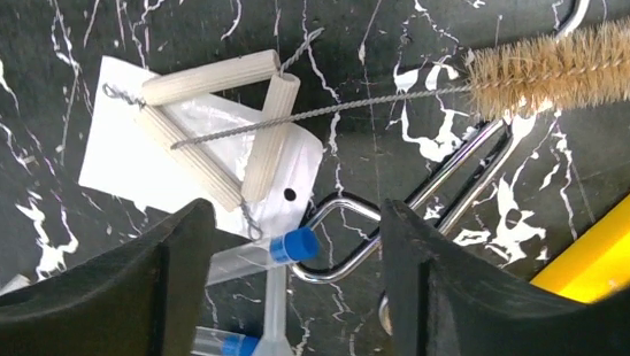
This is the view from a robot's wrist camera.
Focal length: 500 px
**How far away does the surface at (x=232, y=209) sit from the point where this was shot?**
I'd say 8.5 inches.

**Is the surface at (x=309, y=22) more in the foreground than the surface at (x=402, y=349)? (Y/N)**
N.

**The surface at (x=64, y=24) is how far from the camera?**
Its depth is about 7.7 inches.

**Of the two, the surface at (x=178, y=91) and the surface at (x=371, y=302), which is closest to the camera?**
It looks like the surface at (x=178, y=91) is nearer.

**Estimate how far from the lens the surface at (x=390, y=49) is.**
That's 7.2 inches.

